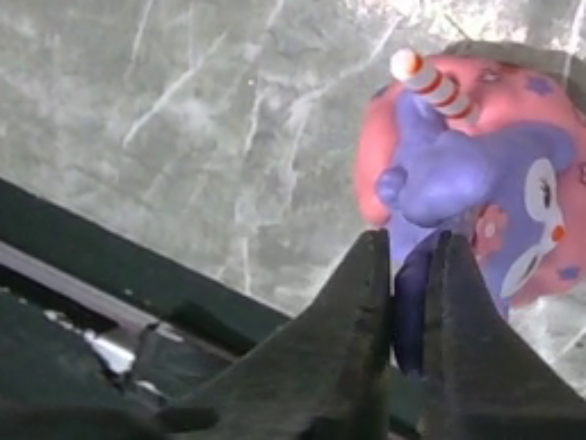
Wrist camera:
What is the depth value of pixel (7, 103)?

Approx. 29.7 centimeters.

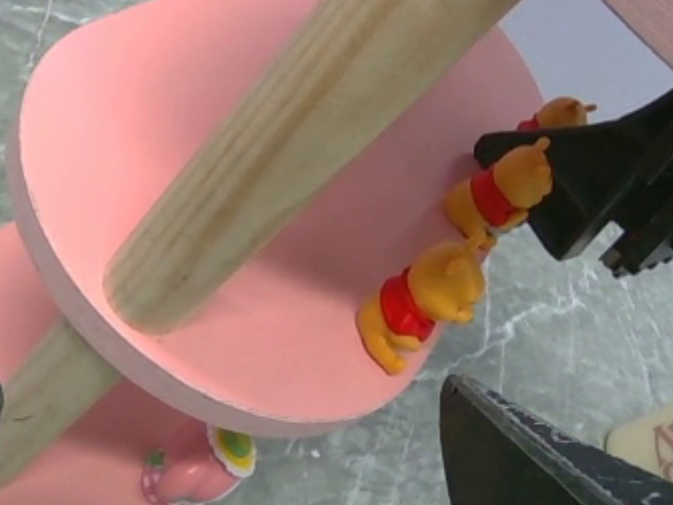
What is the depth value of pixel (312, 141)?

Approx. 17.5 centimeters.

